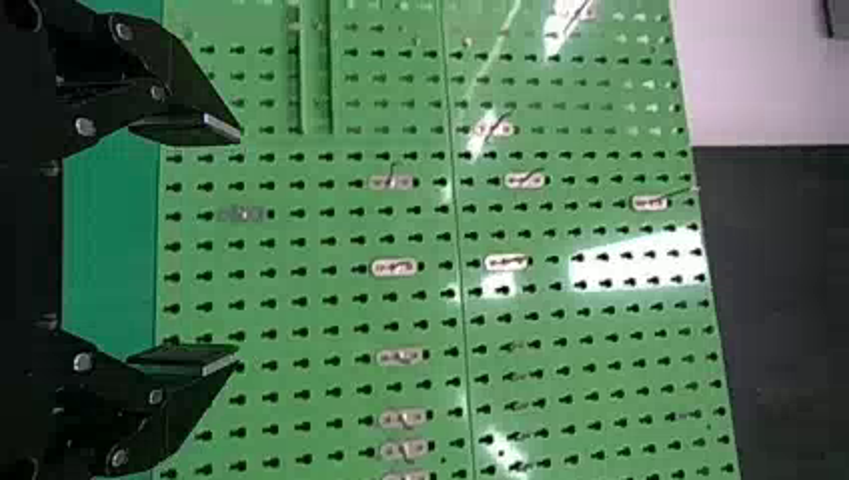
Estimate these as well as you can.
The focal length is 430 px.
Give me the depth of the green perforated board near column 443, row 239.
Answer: 85.7 centimetres.
